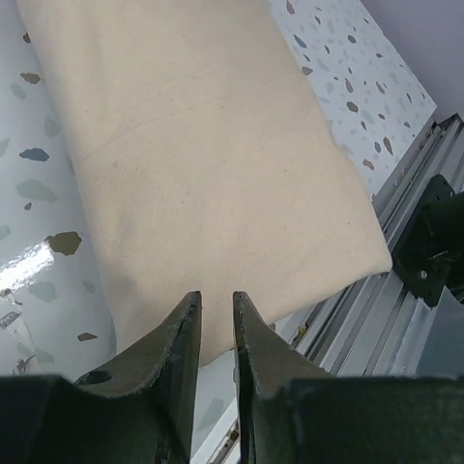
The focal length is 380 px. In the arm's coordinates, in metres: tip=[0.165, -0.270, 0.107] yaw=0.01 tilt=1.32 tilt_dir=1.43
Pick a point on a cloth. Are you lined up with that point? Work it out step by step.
Cloth: at (218, 188)
Where the gripper would land if lowered vertically: (142, 335)
Error right in the image ≈ 0.013 m
Error up in the image ≈ 0.069 m
Image right, in the arm's axes = (cos(yaw), sin(yaw)) = (cos(0.01), sin(0.01)) = (1.000, 0.010)
Image up, in the arm's axes = (-sin(yaw), cos(yaw)) = (-0.010, 1.000)
Move = error right × image right + error up × image up = 0.013 × (1.000, 0.010) + 0.069 × (-0.010, 1.000) = (0.012, 0.069) m
New position = tip + move = (0.165, -0.270) + (0.012, 0.069) = (0.177, -0.201) m
Distance to move = √(0.012² + 0.069²) = 0.070 m
Lined up (within 0.02 m)? 0.070 ≥ 0.02, so no
